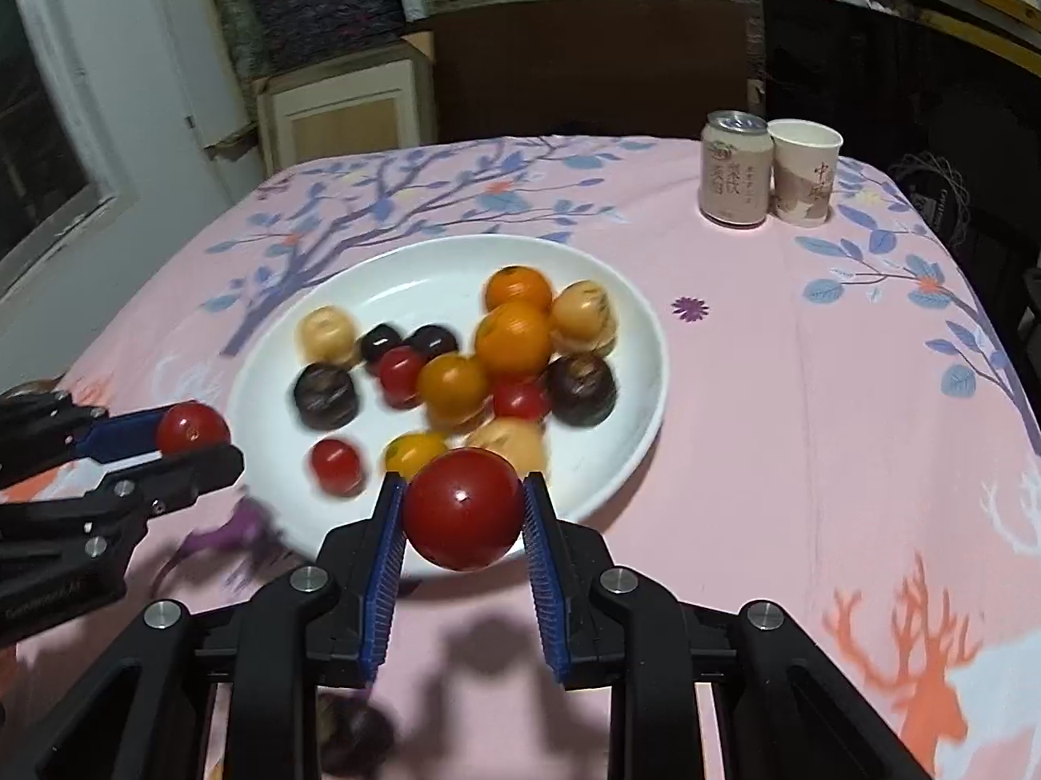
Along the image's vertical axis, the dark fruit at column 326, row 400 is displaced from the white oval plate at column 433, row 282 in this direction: down.
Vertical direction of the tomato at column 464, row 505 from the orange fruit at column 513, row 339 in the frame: down
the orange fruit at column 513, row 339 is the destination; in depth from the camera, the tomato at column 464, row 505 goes farther
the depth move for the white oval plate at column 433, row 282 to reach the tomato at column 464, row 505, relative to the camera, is closer
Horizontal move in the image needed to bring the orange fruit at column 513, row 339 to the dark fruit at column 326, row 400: left.
